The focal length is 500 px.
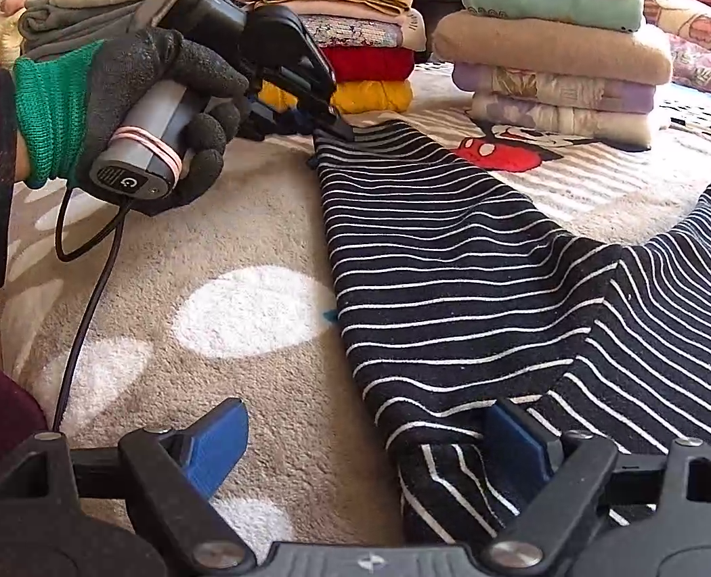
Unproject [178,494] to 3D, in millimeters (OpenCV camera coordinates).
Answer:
(-27, 31, 69)

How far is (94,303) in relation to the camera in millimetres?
220

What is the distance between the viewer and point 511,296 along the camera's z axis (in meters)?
0.213

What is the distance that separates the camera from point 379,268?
0.770 feet

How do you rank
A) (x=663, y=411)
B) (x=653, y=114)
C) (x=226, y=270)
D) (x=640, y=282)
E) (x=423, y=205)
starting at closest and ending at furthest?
(x=663, y=411)
(x=640, y=282)
(x=226, y=270)
(x=423, y=205)
(x=653, y=114)

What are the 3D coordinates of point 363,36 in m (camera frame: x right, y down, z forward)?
(0.008, -0.281, 0.514)

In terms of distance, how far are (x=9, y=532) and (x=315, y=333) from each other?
0.162 meters

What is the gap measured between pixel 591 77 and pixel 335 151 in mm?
282

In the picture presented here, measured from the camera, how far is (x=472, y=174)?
323 mm

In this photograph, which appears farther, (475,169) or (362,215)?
(475,169)

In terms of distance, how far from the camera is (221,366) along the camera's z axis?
0.194 meters

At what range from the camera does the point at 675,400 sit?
154mm

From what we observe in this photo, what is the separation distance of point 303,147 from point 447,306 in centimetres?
28.7

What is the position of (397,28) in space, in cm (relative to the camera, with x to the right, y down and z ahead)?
(4.6, -29.2, 51.1)

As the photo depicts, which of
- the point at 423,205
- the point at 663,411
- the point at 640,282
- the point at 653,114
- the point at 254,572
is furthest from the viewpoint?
the point at 653,114

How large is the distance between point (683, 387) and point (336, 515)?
0.440 feet

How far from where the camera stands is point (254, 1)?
1.671 feet

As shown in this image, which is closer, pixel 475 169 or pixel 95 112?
pixel 95 112

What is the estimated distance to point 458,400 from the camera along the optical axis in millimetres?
161

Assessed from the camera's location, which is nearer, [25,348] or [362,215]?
[25,348]

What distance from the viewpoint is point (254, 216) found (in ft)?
1.030

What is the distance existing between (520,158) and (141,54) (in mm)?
306

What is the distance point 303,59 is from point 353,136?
0.341 ft
